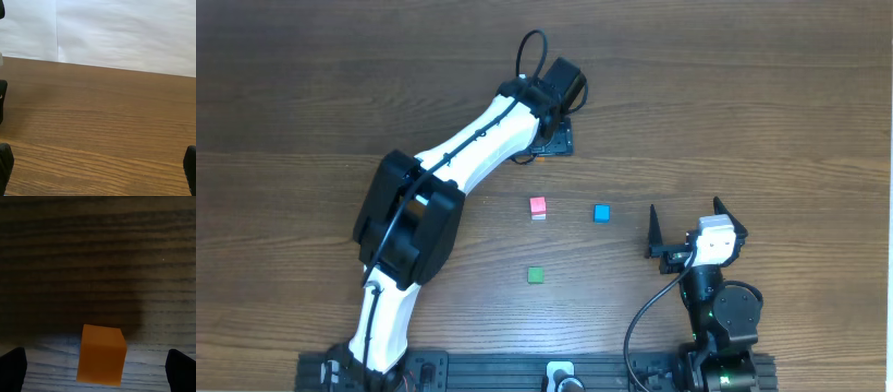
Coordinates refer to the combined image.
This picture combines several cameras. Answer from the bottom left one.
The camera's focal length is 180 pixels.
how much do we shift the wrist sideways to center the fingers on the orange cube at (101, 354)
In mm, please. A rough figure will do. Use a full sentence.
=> I need to move sideways to line up with the orange cube at (101, 354), and the move is 3mm right.
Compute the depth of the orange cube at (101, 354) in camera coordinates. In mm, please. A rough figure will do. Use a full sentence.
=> In this image, the depth of the orange cube at (101, 354) is roughly 97mm.
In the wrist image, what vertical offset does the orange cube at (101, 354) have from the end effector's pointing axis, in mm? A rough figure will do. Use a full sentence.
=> In the end effector frame, the vertical misalignment between the approach axis and the orange cube at (101, 354) is 2mm up.
